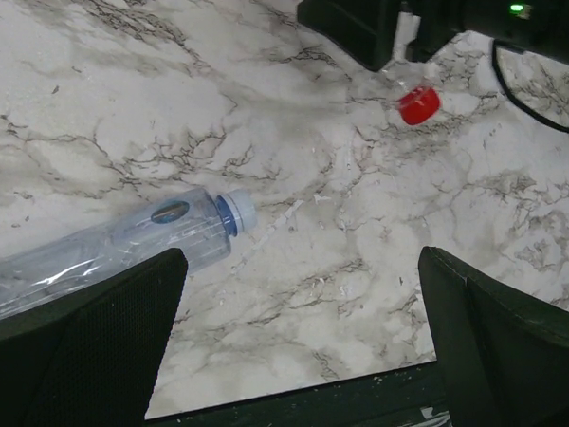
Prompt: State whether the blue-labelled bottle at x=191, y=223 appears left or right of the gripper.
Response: My answer: left.

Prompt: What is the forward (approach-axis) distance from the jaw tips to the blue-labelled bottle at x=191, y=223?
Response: I'd say 113 millimeters.

